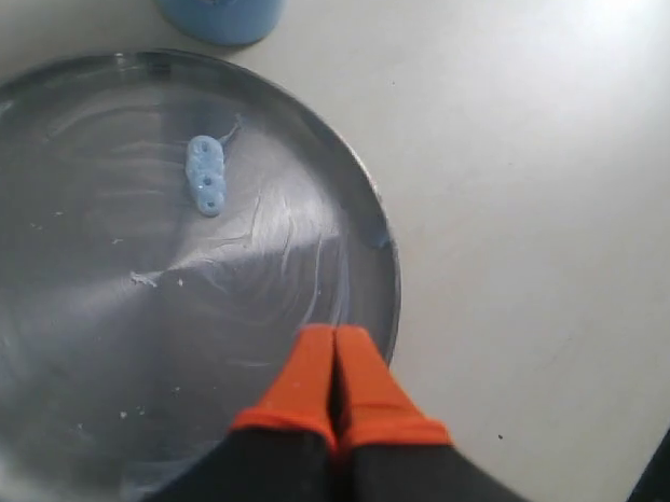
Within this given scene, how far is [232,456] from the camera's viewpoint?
70mm

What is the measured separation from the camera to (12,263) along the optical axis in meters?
0.27

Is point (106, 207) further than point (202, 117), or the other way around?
point (202, 117)

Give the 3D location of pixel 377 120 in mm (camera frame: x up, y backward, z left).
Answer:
(87, -348, -28)

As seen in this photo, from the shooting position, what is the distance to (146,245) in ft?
0.94

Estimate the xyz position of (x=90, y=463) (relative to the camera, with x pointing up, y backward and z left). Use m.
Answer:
(-0.098, -0.251, 0.113)

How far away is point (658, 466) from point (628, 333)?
81mm

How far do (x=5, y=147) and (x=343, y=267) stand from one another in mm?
191

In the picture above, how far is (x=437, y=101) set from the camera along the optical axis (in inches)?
14.40

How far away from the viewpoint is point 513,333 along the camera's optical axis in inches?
13.09

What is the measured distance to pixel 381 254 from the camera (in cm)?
31.5

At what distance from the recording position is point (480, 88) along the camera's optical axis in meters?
0.38

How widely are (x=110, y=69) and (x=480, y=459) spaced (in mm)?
303

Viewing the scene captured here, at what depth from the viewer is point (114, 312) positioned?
27.2 cm

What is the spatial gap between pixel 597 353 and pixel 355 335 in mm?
287

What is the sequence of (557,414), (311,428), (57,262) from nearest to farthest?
(311,428) < (57,262) < (557,414)

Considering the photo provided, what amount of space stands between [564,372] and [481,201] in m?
0.12

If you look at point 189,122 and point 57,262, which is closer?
point 57,262

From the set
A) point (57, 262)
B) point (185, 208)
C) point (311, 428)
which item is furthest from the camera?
point (185, 208)

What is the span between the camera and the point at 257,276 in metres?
0.30

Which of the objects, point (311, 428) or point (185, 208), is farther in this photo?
point (185, 208)

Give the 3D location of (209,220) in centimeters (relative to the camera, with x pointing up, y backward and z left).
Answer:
(1.7, -29.8, 7.0)
